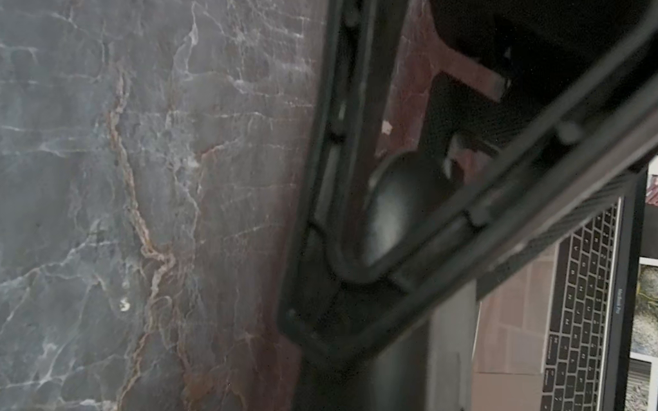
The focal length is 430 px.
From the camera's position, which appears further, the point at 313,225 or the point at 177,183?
the point at 177,183

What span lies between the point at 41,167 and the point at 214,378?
0.289 ft

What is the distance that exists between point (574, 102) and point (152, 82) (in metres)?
0.151

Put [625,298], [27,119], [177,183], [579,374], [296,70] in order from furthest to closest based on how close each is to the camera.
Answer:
[625,298], [579,374], [296,70], [177,183], [27,119]

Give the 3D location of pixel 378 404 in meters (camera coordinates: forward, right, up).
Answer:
(0.068, 0.008, -0.030)

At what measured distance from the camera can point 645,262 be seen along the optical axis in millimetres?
364

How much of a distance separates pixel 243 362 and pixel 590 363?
314 millimetres

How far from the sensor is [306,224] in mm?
71

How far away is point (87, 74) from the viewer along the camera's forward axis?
0.520 ft

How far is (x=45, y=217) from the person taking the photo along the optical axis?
15.2 cm

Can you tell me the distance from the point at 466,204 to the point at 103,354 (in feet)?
0.471

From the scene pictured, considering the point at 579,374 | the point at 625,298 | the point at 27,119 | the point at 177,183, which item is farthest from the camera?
the point at 625,298

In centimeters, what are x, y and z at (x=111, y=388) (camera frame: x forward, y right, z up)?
(15.9, -7.1, -5.8)

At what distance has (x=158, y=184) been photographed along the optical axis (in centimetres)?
16.8

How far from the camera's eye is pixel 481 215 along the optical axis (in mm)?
58

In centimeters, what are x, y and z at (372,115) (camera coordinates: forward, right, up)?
(7.2, 0.8, 1.4)

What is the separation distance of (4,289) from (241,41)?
110 millimetres

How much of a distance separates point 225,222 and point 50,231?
0.174 ft

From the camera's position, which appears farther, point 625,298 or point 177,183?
point 625,298

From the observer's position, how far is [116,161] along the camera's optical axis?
0.162m

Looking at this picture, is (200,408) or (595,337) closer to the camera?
(200,408)

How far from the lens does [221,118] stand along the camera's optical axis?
18.1 centimetres

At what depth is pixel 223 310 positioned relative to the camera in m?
0.180
